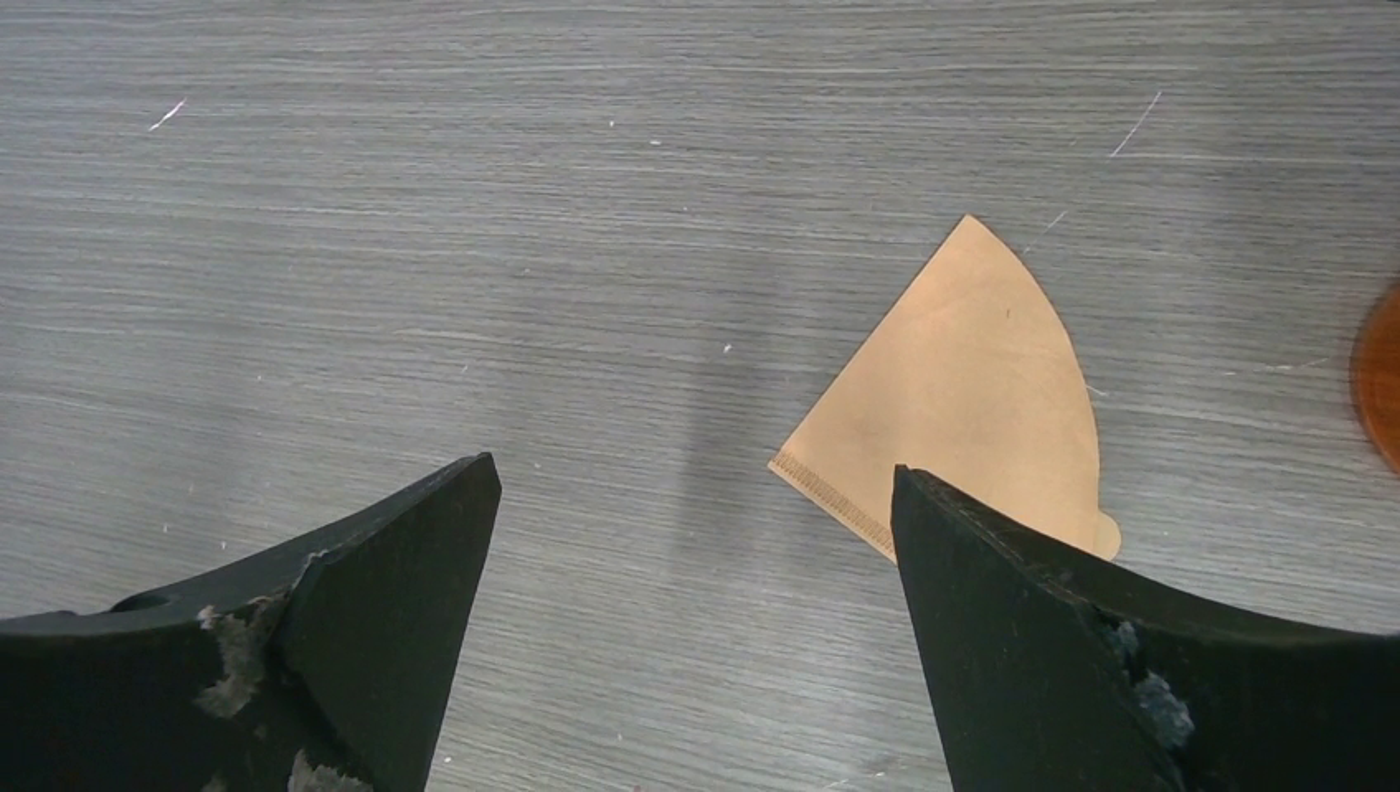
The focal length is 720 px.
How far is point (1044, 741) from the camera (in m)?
0.084
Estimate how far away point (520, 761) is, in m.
0.286
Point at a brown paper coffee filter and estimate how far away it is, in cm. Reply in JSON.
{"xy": [974, 396], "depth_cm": 25.7}
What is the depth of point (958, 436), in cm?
25.7
